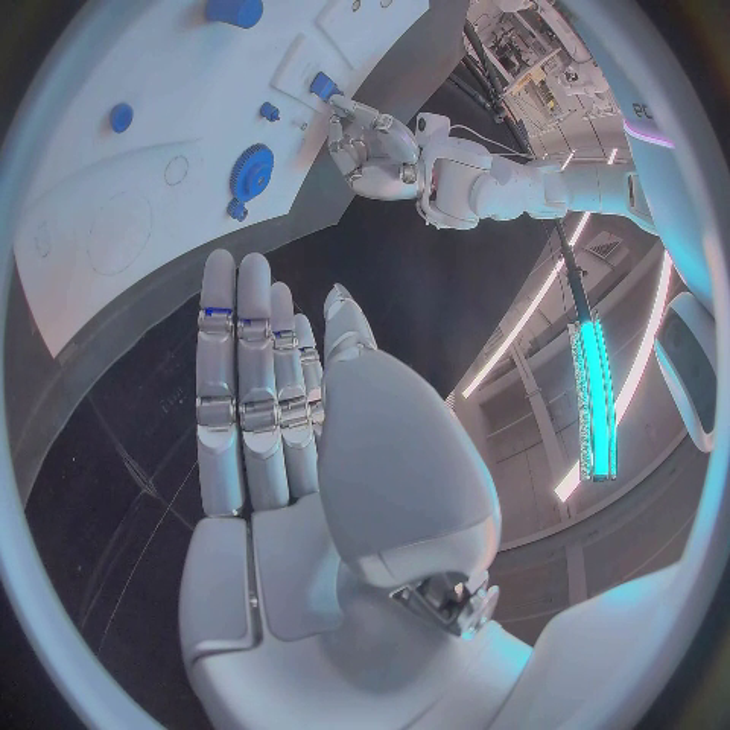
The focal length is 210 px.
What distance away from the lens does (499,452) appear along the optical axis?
2073 mm

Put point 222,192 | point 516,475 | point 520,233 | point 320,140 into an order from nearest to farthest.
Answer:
point 222,192
point 320,140
point 520,233
point 516,475

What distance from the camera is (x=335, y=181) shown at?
0.441 metres

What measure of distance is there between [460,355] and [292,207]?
1.232 metres

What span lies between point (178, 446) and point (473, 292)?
1495mm

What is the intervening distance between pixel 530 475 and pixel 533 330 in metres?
1.729

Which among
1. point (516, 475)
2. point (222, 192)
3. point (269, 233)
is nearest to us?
point (222, 192)

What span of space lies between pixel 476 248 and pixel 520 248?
308 millimetres

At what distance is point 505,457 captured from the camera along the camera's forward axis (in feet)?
6.468

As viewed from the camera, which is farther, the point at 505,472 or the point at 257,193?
the point at 505,472

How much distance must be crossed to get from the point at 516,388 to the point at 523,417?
0.379 metres

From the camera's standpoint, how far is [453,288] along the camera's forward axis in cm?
105.2

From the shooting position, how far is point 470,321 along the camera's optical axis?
3.771ft

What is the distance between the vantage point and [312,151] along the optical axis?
0.854 ft

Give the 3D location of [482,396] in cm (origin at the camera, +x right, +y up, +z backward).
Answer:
(179.3, -36.6, -260.5)

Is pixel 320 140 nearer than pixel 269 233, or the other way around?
pixel 320 140

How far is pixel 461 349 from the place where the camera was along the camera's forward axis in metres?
1.240

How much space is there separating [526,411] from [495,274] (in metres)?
1.809

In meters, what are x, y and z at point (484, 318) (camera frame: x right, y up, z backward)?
(0.794, 0.230, -1.129)

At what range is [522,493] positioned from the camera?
1565 mm

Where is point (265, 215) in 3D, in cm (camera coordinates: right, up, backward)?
(-15.4, 19.9, -28.6)

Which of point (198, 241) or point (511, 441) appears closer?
point (198, 241)

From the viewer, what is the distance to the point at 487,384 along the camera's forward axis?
103.68 inches
